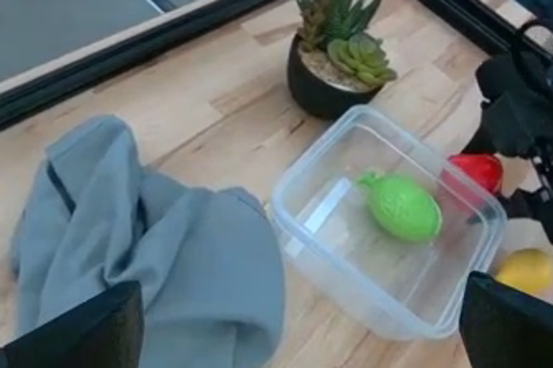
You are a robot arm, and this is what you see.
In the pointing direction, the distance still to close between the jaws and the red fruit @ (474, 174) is 39 cm.
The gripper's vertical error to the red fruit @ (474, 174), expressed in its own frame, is 9 cm down.
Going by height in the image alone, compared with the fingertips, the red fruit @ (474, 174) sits higher.
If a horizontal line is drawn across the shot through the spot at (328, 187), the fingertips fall below it.
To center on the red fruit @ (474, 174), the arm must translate right.
